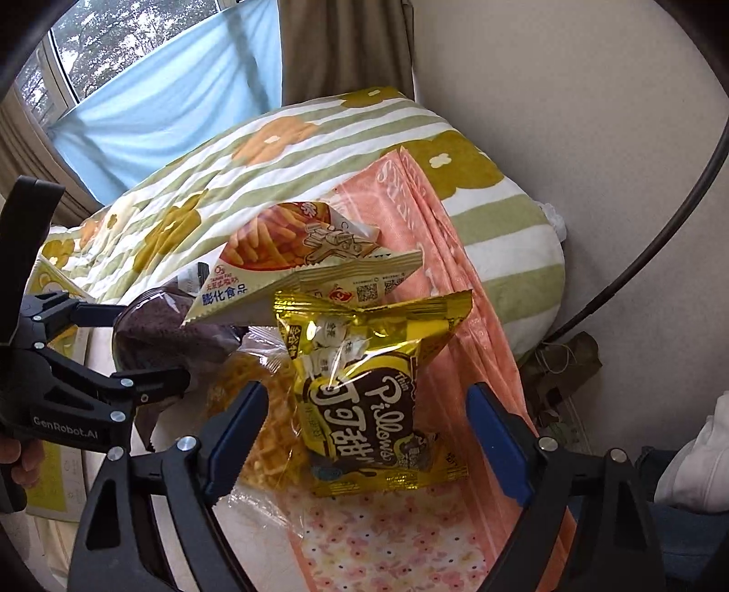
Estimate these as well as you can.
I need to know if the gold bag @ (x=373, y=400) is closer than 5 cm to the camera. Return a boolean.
false
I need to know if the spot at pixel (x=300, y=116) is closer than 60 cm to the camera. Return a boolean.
false
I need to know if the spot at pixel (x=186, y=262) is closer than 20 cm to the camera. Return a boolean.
false
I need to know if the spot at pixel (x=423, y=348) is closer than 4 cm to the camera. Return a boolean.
false
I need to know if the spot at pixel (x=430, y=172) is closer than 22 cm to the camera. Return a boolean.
false
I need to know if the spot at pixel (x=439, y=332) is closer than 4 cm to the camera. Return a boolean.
false
